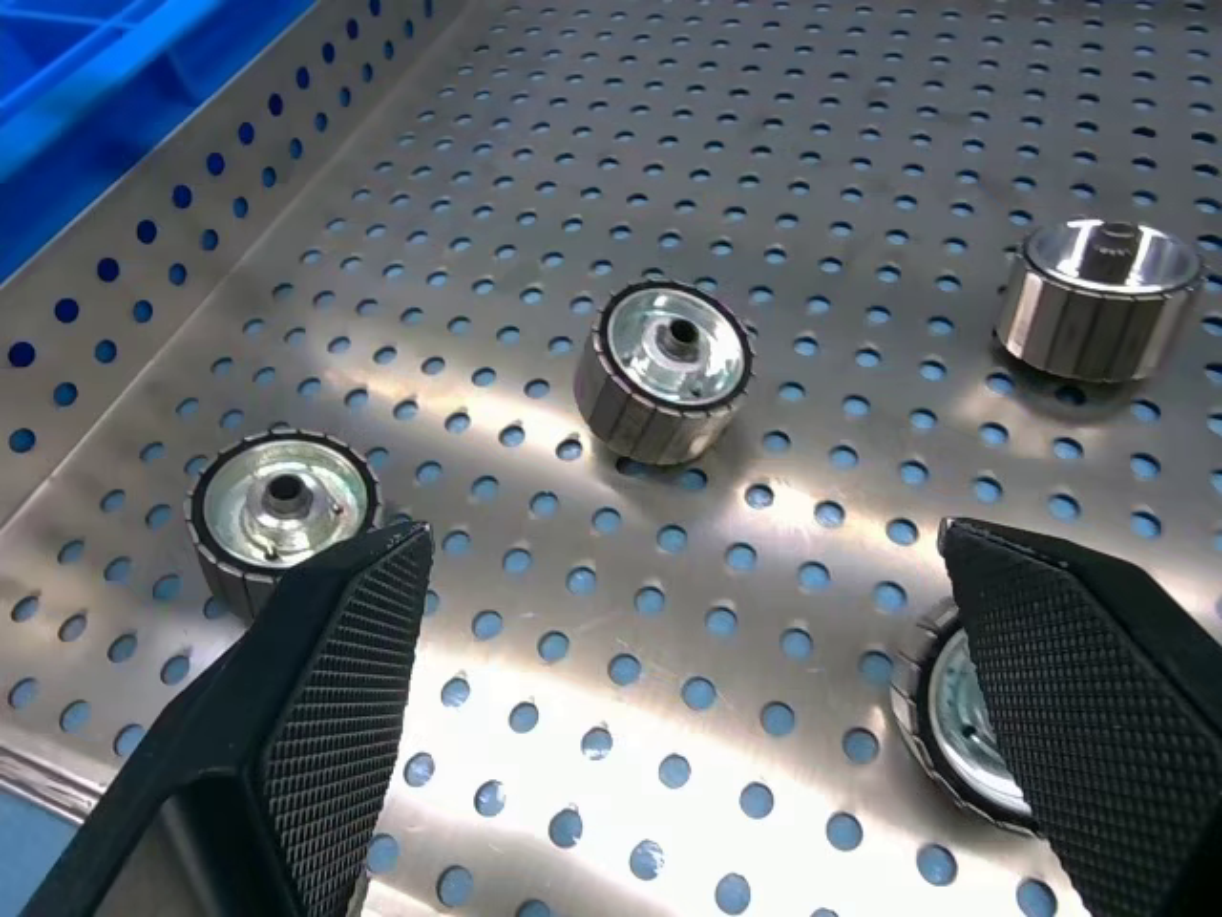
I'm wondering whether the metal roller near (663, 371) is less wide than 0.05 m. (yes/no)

yes

